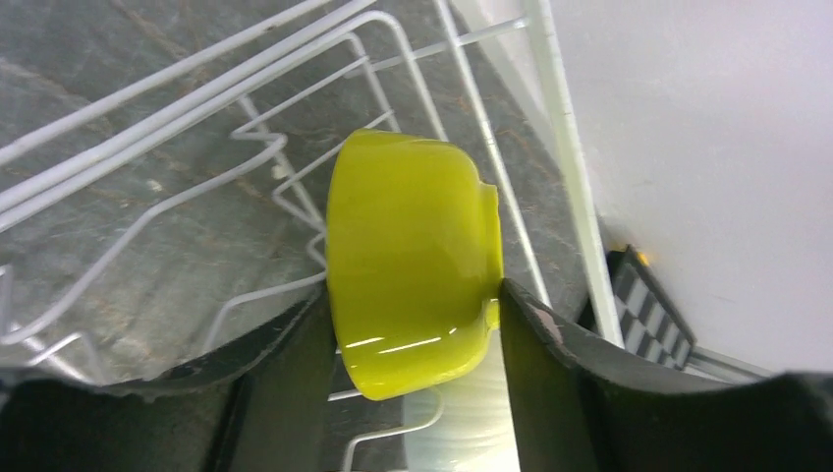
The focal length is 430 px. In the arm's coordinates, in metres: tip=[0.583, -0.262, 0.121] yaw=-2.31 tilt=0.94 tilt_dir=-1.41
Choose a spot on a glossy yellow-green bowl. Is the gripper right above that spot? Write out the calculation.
Glossy yellow-green bowl: pixel (413, 236)
Spot straight below the gripper: (417, 290)
Offset right in the picture: about -0.012 m
Offset up in the picture: about 0.023 m
Picture right, in the arm's axes = (cos(yaw), sin(yaw)) = (cos(-2.31), sin(-2.31)) = (-0.674, -0.739)
Picture up, in the arm's axes = (-sin(yaw), cos(yaw)) = (0.739, -0.674)
Move = offset right * picture right + offset up * picture up = -0.012 * (-0.674, -0.739) + 0.023 * (0.739, -0.674) = (0.025, -0.007) m
New position = tip + move = (0.583, -0.262) + (0.025, -0.007) = (0.608, -0.269) m
Distance to move = sqrt(0.025^2 + (-0.007)^2) = 0.026 m
Lined up (within 0.02 m)? 0.026 >= 0.02, so no
